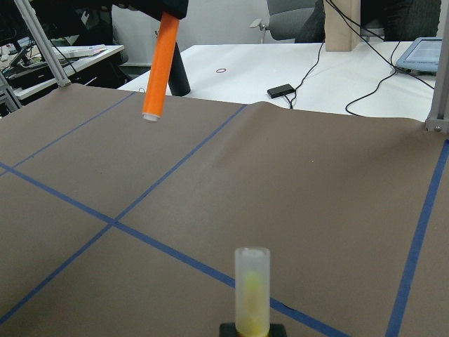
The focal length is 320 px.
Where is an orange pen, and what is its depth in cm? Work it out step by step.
Position in the image: (155, 97)
Edge pixels: (150, 121), (171, 15)
Apparent span = √((171 − 150)² + (121 − 15)²) = 108 px
True span ≈ 9.1 cm
Distance = focal length × true span ÷ apparent span = 320 × 9.1 ÷ 108 = 27.0 cm
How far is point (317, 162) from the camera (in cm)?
52.1
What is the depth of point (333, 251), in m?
0.385
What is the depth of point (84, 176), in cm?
64.6
